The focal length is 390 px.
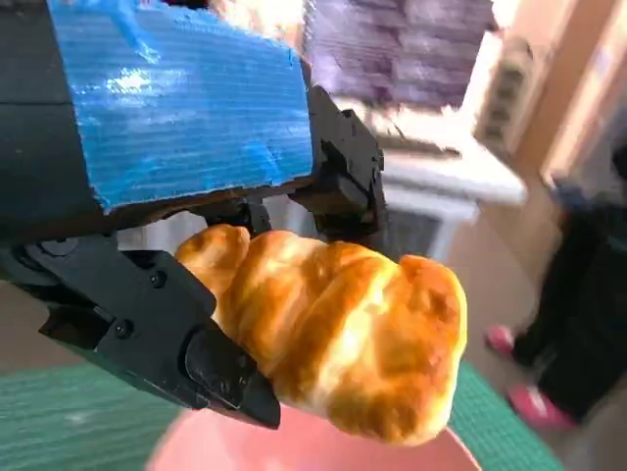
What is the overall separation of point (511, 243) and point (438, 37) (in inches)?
69.82

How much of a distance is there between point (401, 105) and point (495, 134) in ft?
10.94

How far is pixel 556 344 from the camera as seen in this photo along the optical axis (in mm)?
1359

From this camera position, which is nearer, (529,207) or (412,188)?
(412,188)

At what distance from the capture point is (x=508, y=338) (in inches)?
62.80

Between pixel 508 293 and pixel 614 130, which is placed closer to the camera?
pixel 614 130

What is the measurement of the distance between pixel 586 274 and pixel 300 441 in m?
1.15

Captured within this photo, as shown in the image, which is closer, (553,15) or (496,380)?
(496,380)

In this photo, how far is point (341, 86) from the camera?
1174 millimetres

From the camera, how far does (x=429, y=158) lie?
116.2 centimetres

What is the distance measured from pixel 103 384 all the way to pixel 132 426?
59mm

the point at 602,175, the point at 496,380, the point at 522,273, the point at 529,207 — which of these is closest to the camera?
the point at 602,175

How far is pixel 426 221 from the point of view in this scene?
1261 mm

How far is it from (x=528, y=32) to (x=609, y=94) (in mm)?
1400

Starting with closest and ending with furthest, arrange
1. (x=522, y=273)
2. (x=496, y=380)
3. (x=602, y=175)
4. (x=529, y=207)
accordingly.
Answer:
(x=602, y=175) < (x=496, y=380) < (x=522, y=273) < (x=529, y=207)

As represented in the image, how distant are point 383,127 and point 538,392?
3.525ft

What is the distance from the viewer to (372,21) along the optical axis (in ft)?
3.47

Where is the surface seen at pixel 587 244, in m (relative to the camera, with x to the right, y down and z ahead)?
(0.814, 0.020, 1.126)

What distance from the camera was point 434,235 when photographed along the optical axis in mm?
1275

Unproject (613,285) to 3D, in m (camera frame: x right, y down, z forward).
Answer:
(0.811, 0.127, 1.023)

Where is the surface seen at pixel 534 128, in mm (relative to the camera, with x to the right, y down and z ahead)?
(2080, -1028, 3568)

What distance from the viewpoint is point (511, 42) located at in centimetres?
369.9

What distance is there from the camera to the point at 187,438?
0.23 m
